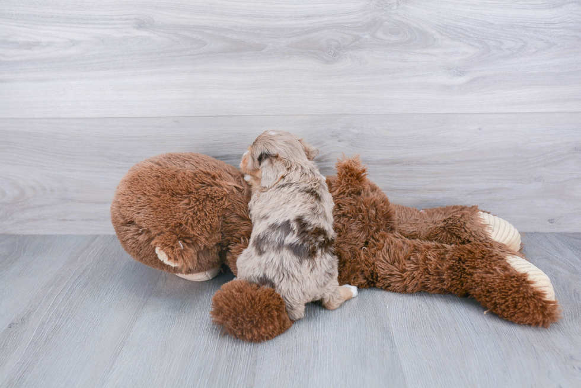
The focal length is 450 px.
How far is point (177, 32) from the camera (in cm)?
68.4
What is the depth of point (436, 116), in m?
0.718
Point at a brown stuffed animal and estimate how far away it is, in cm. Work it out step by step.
Position in the image: (363, 242)
Endpoints: (111, 210), (545, 274)
Size in pixels = √((545 - 111)² + (274 - 210)²) = 439 px
Physical size ≈ 61.9 cm
Distance = focal length · physical size / size in pixels = 450 · 61.9 / 439 = 63.5 cm
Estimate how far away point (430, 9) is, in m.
0.668
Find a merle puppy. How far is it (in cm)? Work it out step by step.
Position in the image: (290, 225)
Endpoints: (272, 131), (302, 316)
Size in pixels = √((302 - 272)² + (316 - 131)²) = 187 px
Physical size ≈ 24.4 cm
Distance = focal length · physical size / size in pixels = 450 · 24.4 / 187 = 58.7 cm
